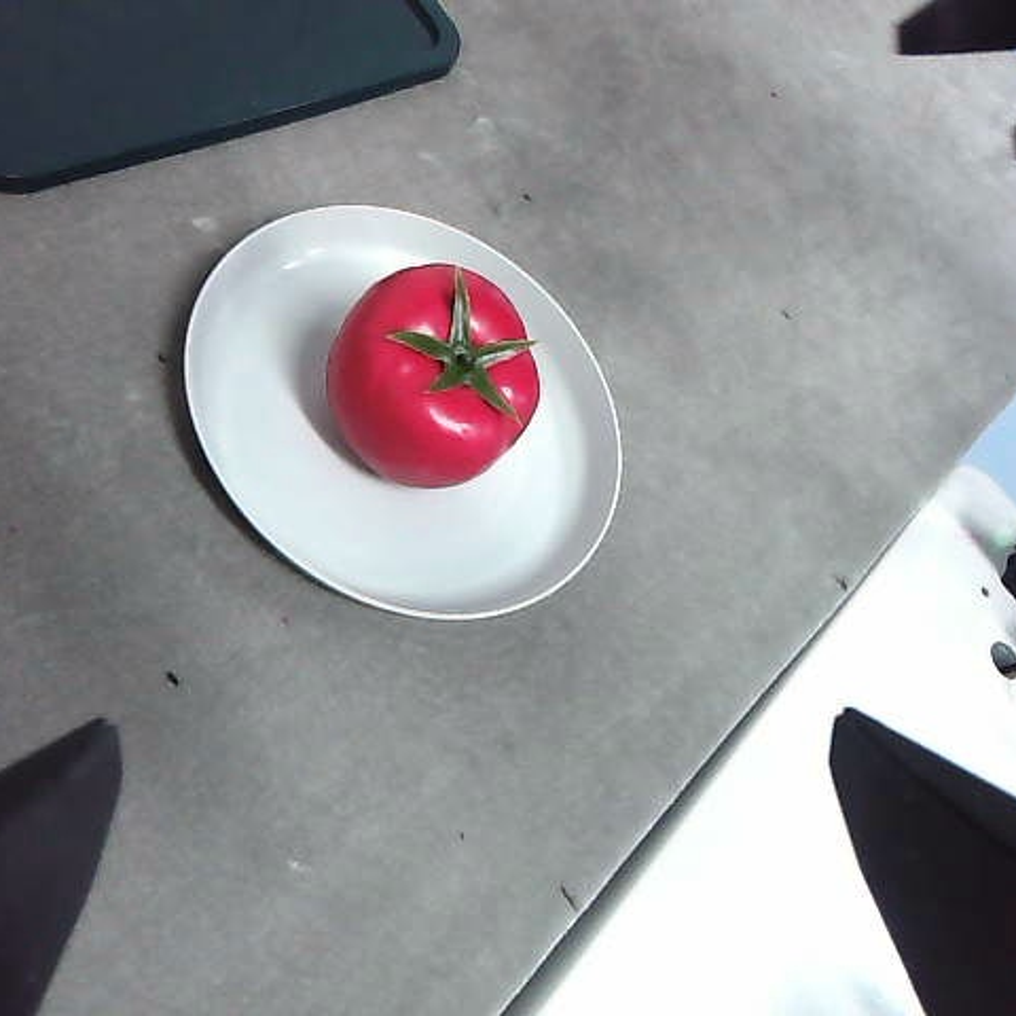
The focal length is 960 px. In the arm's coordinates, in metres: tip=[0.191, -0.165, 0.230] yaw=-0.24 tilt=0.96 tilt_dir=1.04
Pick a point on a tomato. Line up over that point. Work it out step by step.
Tomato: pixel (432, 375)
Spot straight below the gripper: (219, 947)
Offset right in the image ~ 0.038 m
Offset up in the image ~ 0.179 m
Image right, in the arm's axes = (cos(yaw), sin(yaw)) = (cos(-0.24), sin(-0.24)) = (0.971, -0.238)
Image up, in the arm's axes = (-sin(yaw), cos(yaw)) = (0.238, 0.971)
Move = offset right * image right + offset up * image up = 0.038 * (0.971, -0.238) + 0.179 * (0.238, 0.971) = (0.079, 0.165) m
Goal = tip + move = (0.191, -0.165) + (0.079, 0.165) = (0.270, 0.000) m
Length of the move = sqrt(0.079**2 + 0.165**2) = 0.183 m
Lined up before the move (within 0.02 m)? 0.183 >= 0.02, so no
